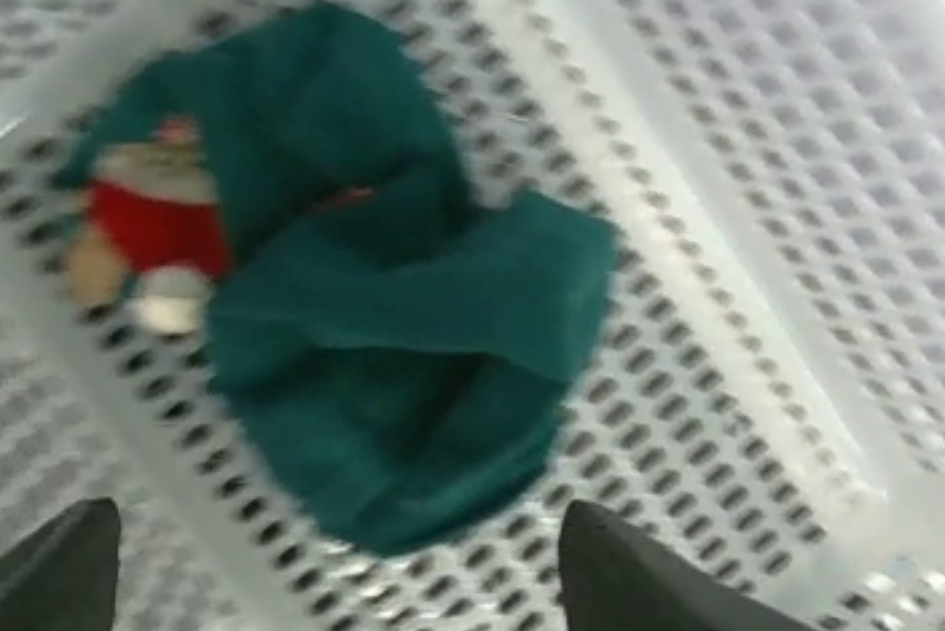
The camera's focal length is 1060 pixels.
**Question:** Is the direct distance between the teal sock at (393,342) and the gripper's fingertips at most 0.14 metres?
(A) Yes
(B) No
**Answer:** (A)

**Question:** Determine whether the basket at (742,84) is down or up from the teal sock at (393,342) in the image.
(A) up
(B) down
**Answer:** (A)

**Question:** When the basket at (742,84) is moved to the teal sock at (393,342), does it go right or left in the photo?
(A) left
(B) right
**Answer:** (A)

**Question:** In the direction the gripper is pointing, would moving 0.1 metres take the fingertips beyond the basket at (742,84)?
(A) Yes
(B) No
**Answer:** (B)

